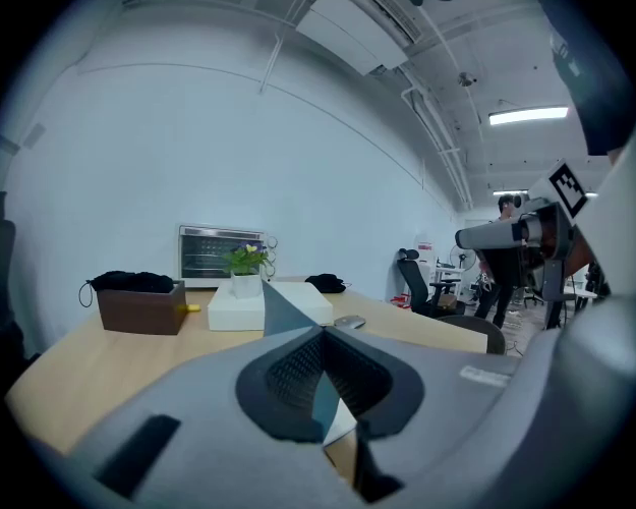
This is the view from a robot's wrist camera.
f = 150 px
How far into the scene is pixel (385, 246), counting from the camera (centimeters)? About 159.2 cm.
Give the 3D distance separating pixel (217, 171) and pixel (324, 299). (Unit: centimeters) approx 85.0 cm
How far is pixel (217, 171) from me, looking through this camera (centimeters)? 68.9 cm.
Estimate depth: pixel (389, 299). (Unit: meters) It's 1.758 m away.
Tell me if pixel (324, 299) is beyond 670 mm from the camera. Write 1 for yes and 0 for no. 0
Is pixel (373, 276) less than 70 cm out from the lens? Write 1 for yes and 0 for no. 0
